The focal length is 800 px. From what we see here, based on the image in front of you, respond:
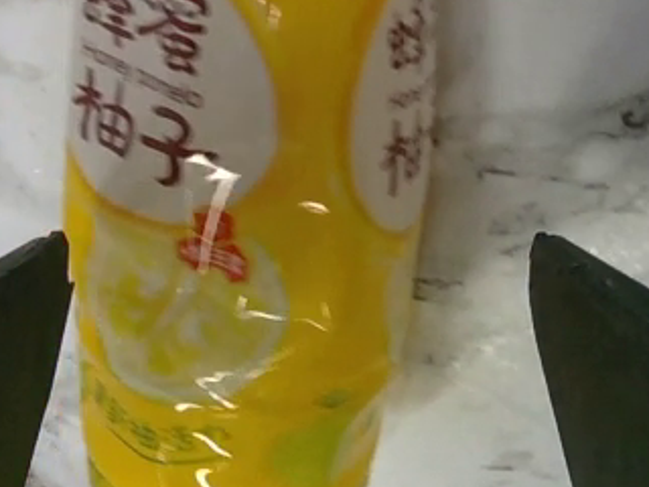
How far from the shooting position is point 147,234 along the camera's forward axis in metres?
0.140

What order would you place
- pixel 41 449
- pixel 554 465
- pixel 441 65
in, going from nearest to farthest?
1. pixel 441 65
2. pixel 554 465
3. pixel 41 449

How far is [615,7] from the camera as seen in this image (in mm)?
147

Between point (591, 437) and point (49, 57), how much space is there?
15.9 centimetres

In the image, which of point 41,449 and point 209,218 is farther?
point 41,449

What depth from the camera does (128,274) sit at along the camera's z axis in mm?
145

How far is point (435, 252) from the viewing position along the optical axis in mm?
191

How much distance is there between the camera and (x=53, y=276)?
143 mm

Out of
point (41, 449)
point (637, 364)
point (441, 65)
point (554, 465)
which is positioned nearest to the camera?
point (637, 364)

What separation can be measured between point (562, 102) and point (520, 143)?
0.013 m

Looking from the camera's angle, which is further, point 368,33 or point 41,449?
point 41,449

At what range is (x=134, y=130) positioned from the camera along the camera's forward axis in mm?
134

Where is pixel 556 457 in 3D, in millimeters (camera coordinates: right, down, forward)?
(59, 54, 209)

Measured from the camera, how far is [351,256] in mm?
141

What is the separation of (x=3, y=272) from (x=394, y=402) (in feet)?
0.406

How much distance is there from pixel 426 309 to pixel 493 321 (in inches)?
0.65

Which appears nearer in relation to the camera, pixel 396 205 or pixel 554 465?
pixel 396 205

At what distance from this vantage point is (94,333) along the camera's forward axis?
6.18 inches

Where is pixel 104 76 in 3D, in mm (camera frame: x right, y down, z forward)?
(-38, -29, 134)

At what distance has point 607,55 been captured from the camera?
15.3 cm

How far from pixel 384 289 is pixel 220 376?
0.111 ft

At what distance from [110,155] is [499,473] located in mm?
140

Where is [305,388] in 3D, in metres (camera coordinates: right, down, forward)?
(-0.004, 0.026, 0.149)
